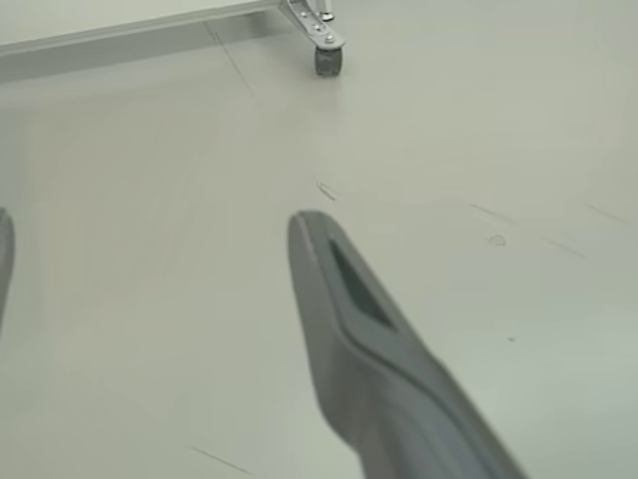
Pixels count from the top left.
Looking through the camera, the spot at pixel (582, 468) is about 584 mm away.
Depth-wise, of the spot at pixel (191, 364) and the spot at pixel (119, 199), the nearer is the spot at pixel (191, 364).
In the depth comparison of the spot at pixel (589, 317) and the spot at pixel (128, 160), the closer one is the spot at pixel (589, 317).
Of the spot at pixel (482, 171) and the spot at pixel (637, 357), the lower depth value goes to the spot at pixel (637, 357).
